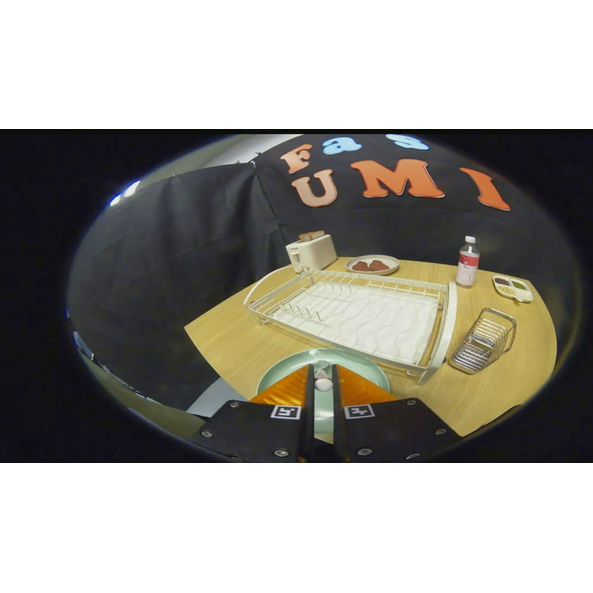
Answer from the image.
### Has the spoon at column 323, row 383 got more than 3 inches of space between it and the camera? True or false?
True.

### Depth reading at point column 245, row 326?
20.3 inches.

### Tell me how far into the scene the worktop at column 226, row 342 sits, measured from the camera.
18.3 inches.

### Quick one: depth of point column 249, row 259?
44.5 inches.

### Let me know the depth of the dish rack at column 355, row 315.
15.5 inches.

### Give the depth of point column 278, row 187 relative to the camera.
36.1 inches.

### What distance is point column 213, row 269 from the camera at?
39.5 inches.

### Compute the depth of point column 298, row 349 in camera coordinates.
14.2 inches.

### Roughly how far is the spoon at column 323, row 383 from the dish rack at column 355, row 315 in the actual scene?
11.9 inches.

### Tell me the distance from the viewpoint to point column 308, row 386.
4.0 inches.

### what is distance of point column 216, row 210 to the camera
35.7 inches.

